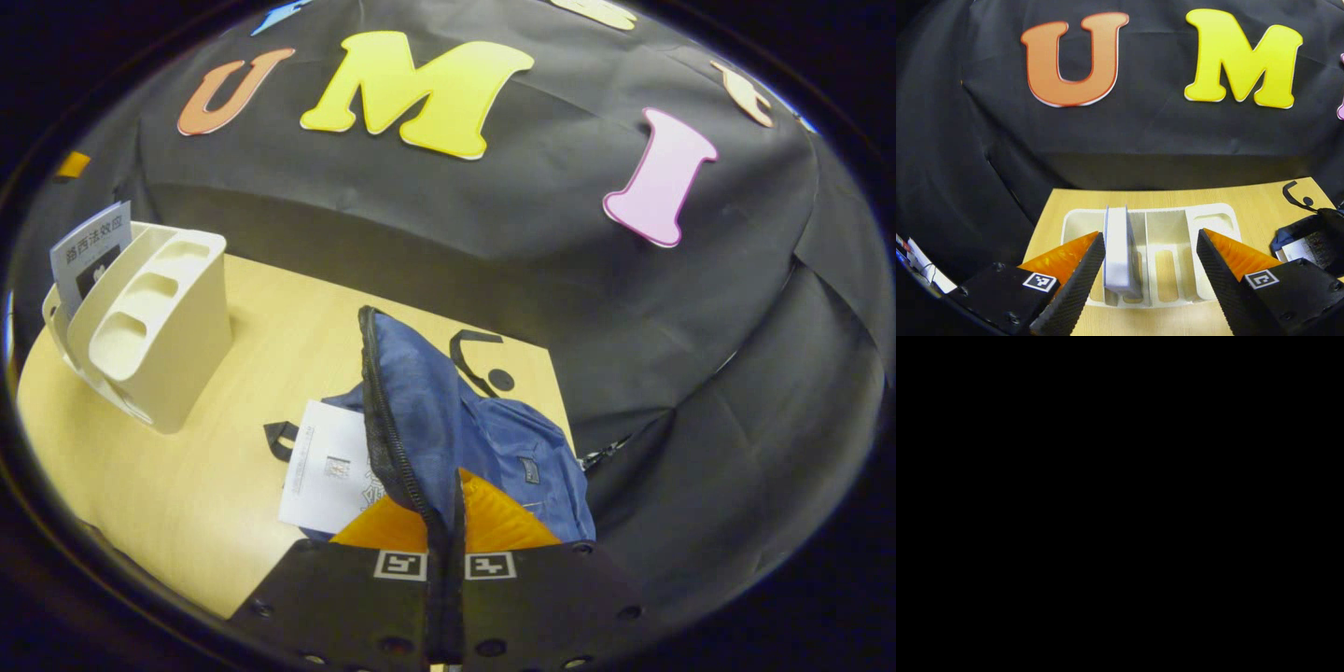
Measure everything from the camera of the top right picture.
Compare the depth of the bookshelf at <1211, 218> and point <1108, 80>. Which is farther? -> Point <1108, 80>.
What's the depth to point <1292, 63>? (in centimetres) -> About 26.5 centimetres.
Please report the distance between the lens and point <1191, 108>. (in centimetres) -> About 43.5 centimetres.
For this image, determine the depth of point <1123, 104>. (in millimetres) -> About 451 millimetres.
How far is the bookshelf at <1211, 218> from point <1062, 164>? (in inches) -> About 19.2 inches.
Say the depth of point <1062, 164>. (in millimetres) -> About 617 millimetres.
